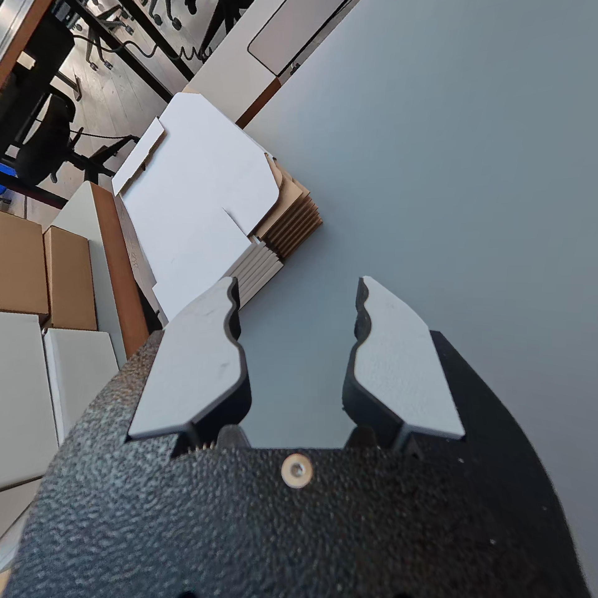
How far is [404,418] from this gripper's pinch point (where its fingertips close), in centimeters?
9.4

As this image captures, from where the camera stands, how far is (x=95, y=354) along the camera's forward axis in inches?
9.92

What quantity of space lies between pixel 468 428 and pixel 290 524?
0.046 m

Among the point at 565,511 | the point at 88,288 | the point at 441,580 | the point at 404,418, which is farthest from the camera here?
the point at 88,288

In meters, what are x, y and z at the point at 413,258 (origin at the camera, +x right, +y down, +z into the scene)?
(0.082, -0.029, 0.179)

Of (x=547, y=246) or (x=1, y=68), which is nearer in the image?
(x=547, y=246)

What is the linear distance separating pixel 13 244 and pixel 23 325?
119 mm

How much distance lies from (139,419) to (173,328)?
35 millimetres

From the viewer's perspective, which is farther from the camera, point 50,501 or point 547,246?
point 547,246

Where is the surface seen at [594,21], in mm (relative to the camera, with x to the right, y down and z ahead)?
(188, -176, 160)

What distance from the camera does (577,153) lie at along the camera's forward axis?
0.490 ft

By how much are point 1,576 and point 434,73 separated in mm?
577

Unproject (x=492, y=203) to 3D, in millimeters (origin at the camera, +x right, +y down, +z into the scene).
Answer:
(127, -62, 164)

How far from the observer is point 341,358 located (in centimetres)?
18.8

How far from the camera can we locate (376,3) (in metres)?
0.245

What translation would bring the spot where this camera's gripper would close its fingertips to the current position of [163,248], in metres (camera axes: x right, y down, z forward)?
(-0.132, -0.039, 0.101)

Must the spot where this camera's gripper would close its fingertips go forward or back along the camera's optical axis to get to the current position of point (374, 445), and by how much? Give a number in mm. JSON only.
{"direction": "back", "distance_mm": 86}

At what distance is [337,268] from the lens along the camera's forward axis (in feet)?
0.670

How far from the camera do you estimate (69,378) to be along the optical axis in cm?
22.0

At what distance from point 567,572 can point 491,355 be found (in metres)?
0.128

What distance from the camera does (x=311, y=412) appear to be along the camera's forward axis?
189 mm

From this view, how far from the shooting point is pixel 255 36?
327mm

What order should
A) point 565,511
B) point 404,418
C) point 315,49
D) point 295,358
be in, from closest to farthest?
point 404,418 < point 565,511 < point 295,358 < point 315,49

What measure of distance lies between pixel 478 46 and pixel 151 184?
1.041 feet

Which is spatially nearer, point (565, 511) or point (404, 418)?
point (404, 418)

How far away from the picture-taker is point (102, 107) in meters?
2.488

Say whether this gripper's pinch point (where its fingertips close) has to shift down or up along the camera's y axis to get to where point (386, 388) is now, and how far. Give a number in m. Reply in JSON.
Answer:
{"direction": "down", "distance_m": 0.036}
